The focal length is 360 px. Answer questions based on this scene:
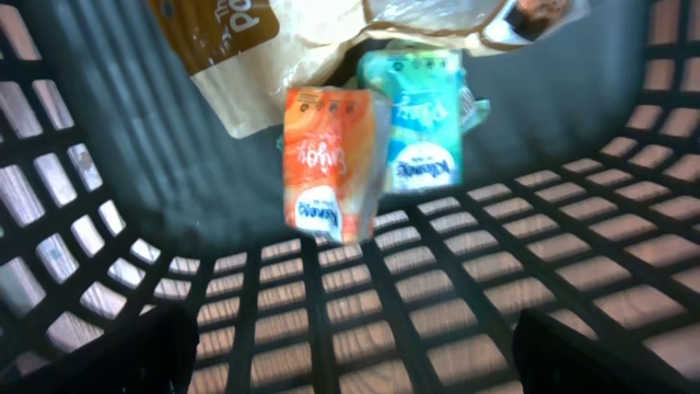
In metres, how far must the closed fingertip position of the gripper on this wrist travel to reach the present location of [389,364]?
0.057

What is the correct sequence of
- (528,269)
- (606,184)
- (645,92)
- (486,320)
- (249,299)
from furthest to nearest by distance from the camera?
1. (645,92)
2. (606,184)
3. (249,299)
4. (528,269)
5. (486,320)

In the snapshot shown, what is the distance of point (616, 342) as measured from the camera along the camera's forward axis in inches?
5.06

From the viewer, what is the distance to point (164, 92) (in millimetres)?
215

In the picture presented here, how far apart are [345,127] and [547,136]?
0.174m

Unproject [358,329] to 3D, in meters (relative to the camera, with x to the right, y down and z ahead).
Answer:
(0.003, 0.059, 0.159)

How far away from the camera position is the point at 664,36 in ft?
0.733

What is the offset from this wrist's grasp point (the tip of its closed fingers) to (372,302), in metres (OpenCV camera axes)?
(0.011, 0.017, 0.078)

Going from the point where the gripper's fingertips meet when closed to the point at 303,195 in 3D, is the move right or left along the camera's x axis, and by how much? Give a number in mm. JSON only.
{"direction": "left", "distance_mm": 24}

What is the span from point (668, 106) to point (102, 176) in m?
0.357

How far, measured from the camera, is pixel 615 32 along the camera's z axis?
0.238 m

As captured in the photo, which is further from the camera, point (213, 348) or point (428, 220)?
point (428, 220)

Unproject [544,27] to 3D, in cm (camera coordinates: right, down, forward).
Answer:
(10.4, -9.2, 19.0)

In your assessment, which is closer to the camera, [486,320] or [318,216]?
[486,320]

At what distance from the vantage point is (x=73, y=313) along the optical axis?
0.162 meters

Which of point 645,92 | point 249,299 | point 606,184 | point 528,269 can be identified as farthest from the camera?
point 645,92

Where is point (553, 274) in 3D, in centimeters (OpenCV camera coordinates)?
(9.4, 3.5, 16.4)

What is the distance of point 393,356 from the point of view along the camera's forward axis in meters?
0.143

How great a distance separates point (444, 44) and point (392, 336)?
15.0 centimetres

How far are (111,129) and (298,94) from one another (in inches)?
4.88

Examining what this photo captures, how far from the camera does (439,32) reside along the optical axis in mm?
185

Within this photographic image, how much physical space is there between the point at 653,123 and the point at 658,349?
0.584 feet

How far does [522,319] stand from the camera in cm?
9.2

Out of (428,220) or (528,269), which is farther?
(428,220)

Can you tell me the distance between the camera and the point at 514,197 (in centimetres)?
22.9

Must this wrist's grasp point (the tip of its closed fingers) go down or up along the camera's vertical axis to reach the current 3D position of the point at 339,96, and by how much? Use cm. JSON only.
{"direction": "up", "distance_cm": 8.1}

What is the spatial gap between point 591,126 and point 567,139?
0.063ft
